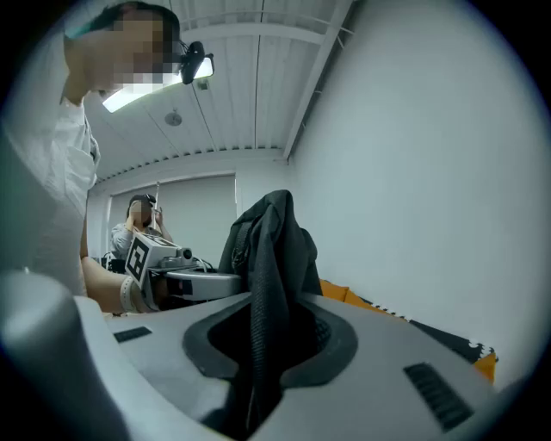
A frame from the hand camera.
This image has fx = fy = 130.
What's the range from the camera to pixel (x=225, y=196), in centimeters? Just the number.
220.5

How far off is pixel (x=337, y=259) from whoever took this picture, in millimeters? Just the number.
1128

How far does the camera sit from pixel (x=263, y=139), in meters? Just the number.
1.998

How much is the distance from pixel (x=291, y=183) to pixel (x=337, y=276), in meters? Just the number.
1.686

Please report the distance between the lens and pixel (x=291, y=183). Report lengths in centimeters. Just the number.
226.2

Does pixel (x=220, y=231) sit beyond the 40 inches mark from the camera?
yes

